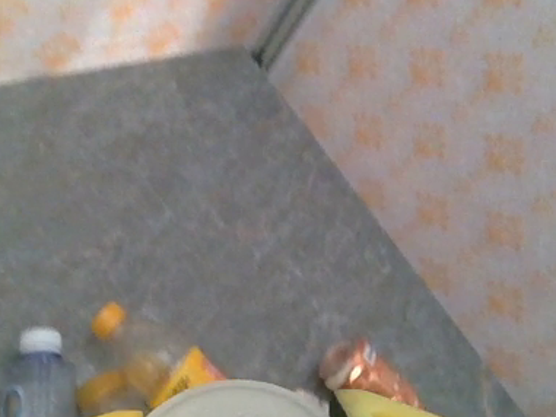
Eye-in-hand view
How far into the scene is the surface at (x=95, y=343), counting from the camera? 49.1 centimetres
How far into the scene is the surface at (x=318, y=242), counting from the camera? 69.8 centimetres
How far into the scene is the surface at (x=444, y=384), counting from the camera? 67.2 centimetres
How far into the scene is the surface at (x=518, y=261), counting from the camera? 72.1 centimetres
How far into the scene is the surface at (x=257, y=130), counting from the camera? 75.6 centimetres
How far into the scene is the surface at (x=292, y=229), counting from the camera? 68.8 centimetres
